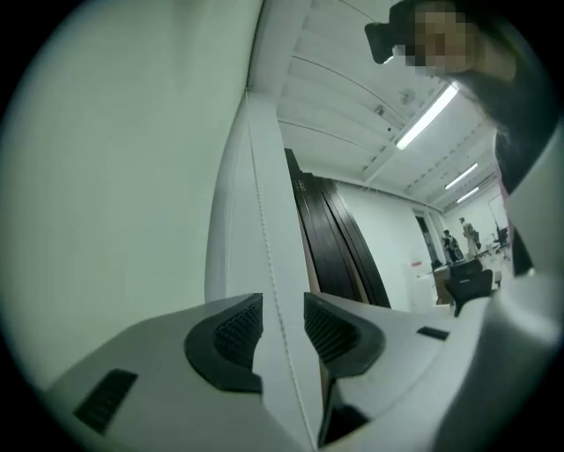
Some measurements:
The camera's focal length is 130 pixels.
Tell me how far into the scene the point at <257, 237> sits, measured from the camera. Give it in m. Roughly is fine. About 0.31 metres.
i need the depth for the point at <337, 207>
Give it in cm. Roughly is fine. The depth is 66 centimetres.
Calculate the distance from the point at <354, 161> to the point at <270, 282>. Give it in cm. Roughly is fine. roughly 224 centimetres
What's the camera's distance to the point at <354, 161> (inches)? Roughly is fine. About 71 inches from the camera.
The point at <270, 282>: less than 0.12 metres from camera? No.
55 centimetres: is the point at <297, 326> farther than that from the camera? No.
